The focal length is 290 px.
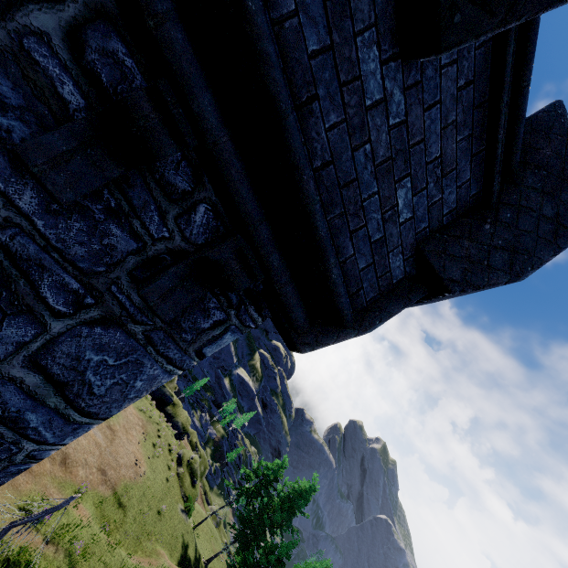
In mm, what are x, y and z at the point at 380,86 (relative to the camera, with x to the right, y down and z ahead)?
(583, -1203, 1802)

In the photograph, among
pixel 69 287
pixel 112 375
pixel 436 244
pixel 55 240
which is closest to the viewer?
pixel 55 240

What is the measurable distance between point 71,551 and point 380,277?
2296 cm

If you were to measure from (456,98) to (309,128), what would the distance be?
119 centimetres

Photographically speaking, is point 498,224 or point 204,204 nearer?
point 204,204

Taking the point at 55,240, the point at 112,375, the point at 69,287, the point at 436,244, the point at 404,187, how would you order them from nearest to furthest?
1. the point at 55,240
2. the point at 69,287
3. the point at 404,187
4. the point at 112,375
5. the point at 436,244

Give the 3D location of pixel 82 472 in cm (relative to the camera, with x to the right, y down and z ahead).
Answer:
(-1426, 1334, 2045)

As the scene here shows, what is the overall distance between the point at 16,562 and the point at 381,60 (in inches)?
835

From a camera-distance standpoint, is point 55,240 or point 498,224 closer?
point 55,240

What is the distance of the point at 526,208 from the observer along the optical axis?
108 inches

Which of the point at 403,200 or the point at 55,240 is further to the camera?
the point at 403,200

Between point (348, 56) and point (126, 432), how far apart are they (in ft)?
122

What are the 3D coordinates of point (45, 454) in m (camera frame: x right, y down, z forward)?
(-2.15, 1.53, 2.60)

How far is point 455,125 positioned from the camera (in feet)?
7.18

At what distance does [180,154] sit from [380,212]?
149cm

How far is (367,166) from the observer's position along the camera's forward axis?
2016 mm

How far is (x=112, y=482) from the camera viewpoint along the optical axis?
2333 cm

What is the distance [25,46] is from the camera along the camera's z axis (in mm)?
1438

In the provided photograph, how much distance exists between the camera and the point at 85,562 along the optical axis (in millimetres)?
16090

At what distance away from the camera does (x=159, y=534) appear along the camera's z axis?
24978mm

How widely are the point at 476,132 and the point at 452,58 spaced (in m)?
0.62

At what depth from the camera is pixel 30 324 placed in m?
2.00

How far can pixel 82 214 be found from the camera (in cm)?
185
